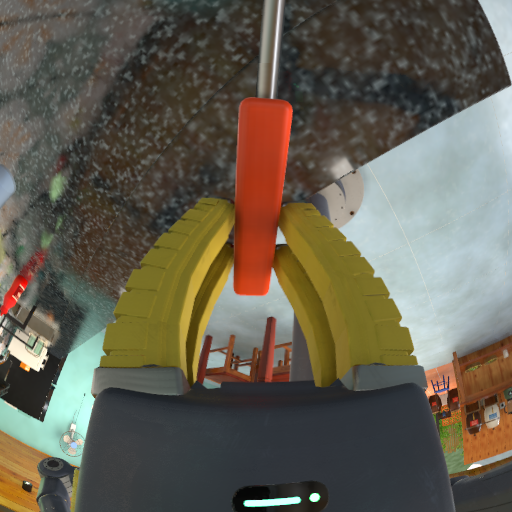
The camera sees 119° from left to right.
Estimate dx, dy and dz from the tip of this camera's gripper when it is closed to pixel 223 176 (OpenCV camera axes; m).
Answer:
(-0.036, -0.078, 0.122)

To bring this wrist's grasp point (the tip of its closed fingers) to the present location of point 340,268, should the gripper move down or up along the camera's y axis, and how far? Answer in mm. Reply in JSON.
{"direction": "down", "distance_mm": 18}

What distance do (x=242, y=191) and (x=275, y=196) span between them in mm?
16

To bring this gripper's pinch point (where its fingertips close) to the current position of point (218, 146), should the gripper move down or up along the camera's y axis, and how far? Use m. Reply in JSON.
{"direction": "up", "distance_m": 0.103}

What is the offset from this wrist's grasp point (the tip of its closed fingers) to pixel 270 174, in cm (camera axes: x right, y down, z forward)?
(0.8, -2.6, -3.5)

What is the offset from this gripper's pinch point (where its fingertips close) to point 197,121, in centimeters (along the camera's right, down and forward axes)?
(-5.9, -12.6, 7.6)

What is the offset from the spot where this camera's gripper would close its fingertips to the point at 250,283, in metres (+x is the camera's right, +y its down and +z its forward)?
(-0.003, 0.030, 0.007)

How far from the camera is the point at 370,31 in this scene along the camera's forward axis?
0.437ft

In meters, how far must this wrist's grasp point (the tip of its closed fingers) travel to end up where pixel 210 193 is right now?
0.16

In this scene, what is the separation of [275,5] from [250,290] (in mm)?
158

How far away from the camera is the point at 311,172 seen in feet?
0.82

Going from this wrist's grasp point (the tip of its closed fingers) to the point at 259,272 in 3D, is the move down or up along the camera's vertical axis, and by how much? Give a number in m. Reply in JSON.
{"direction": "down", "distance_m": 0.023}

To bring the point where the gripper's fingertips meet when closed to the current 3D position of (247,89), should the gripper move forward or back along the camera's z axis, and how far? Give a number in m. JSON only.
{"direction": "forward", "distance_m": 0.048}

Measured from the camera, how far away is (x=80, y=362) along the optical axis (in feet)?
9.67

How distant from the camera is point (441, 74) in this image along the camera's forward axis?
0.14 m

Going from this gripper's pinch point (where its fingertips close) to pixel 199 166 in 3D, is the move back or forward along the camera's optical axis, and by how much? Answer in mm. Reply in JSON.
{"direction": "forward", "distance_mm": 116}

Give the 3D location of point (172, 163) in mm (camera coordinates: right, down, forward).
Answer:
(-97, -108, 262)

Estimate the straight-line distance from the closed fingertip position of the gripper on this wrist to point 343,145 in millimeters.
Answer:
154

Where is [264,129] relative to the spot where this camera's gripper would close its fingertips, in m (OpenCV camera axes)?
(0.004, -0.043, -0.048)
